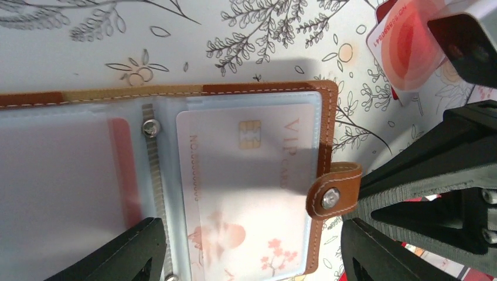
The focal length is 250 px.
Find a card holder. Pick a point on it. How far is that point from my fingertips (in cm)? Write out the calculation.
Where the fingertips would meet: pixel (254, 231), depth ≈ 9.5 cm
Card holder: pixel (204, 156), depth ≈ 9.4 cm
Forward = object depth - fingertip depth = 9.4 - 9.5 = -0.1 cm
Right of the fingertips ≈ -1.9 cm
Down from the fingertips ≈ -2.8 cm
Distance = sqrt(forward^2 + right^2 + down^2) = sqrt((-0.1)^2 + (-1.9)^2 + (-2.8)^2) = 3.4 cm
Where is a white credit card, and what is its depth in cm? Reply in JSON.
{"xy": [249, 146], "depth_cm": 9.9}
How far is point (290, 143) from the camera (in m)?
0.104
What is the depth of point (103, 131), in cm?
7.7
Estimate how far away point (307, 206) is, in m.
0.102
